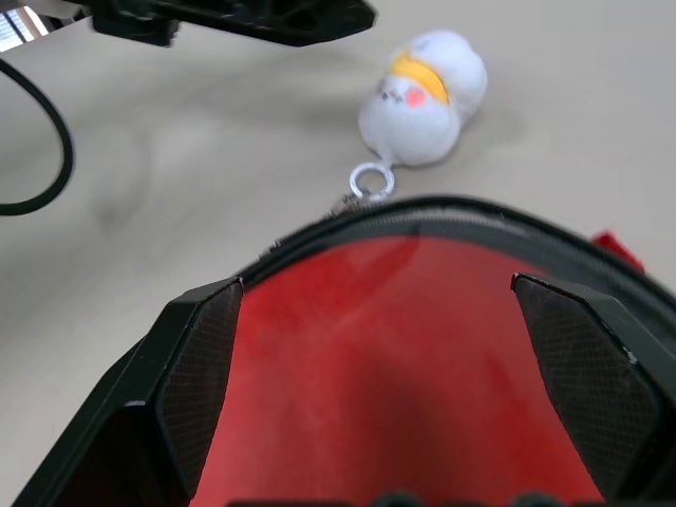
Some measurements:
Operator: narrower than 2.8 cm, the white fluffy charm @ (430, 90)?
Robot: No
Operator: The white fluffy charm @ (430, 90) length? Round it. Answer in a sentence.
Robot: It measures roughly 8 cm.
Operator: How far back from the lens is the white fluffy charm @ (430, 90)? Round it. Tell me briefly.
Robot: 20 cm, roughly.
